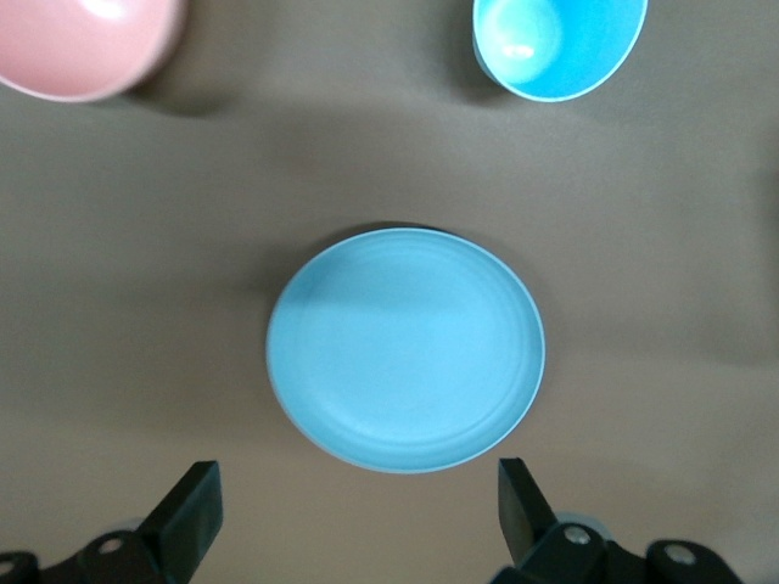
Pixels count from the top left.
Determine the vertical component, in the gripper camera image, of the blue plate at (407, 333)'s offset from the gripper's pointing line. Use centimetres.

up by 0.7 cm

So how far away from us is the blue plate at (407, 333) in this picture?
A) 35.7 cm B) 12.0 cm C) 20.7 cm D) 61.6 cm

A

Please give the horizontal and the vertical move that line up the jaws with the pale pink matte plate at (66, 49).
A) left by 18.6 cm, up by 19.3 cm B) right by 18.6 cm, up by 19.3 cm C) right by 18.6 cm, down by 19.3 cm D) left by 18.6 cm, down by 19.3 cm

A

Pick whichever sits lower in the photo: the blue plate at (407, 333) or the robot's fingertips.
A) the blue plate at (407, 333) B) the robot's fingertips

B

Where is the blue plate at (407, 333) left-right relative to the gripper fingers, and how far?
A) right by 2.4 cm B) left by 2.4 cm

A

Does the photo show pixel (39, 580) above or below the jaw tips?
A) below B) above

A

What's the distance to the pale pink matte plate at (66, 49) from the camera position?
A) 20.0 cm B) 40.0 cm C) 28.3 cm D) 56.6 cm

C

